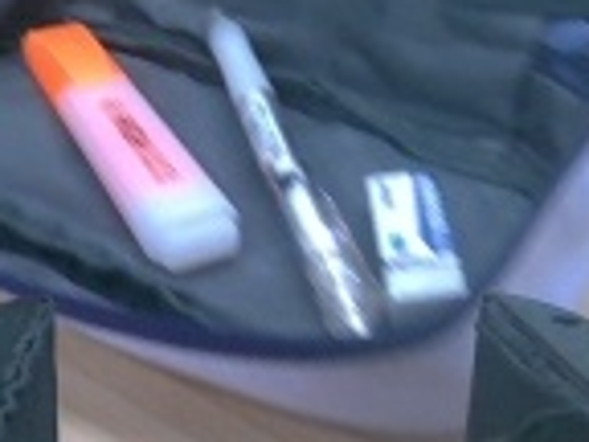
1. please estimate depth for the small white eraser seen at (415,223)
0.221 m
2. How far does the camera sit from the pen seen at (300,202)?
0.233 m
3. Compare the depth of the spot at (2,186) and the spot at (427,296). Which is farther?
the spot at (2,186)
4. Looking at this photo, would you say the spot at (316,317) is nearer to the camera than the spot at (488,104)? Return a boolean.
true
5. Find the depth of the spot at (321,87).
0.279 m
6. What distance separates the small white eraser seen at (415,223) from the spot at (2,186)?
0.117 m
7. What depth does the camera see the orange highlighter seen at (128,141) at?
0.247 m
